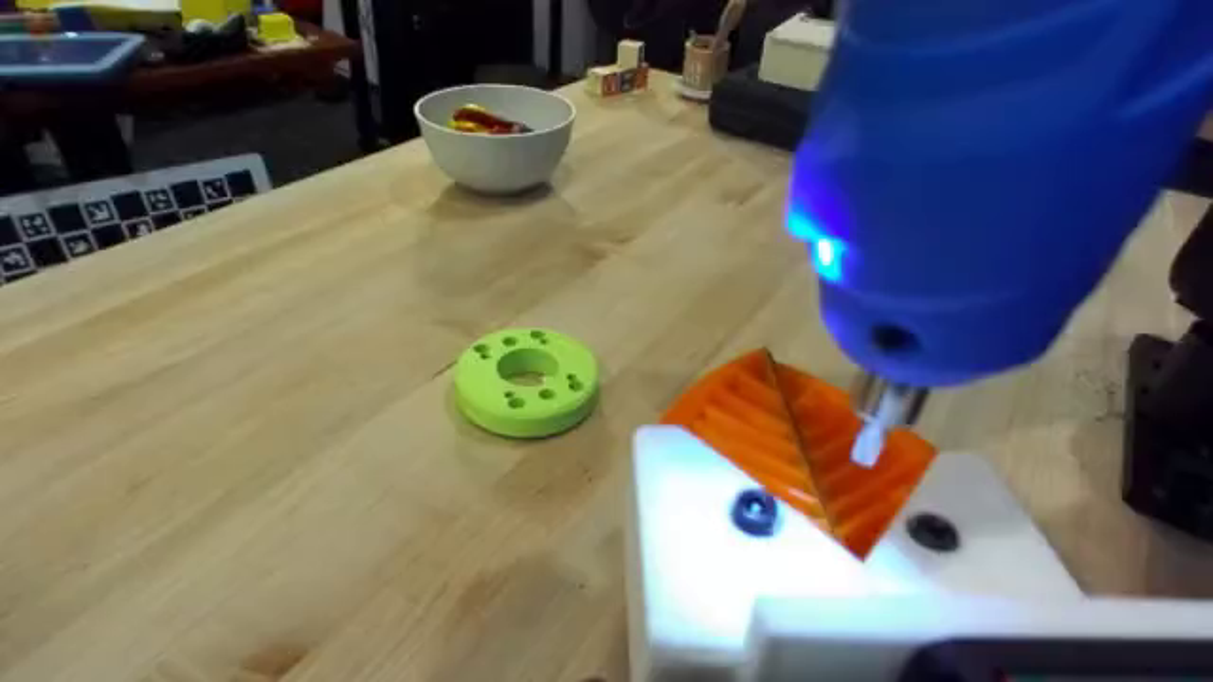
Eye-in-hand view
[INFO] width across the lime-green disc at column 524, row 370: 8.5 cm.
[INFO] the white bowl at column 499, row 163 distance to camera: 61.7 cm.
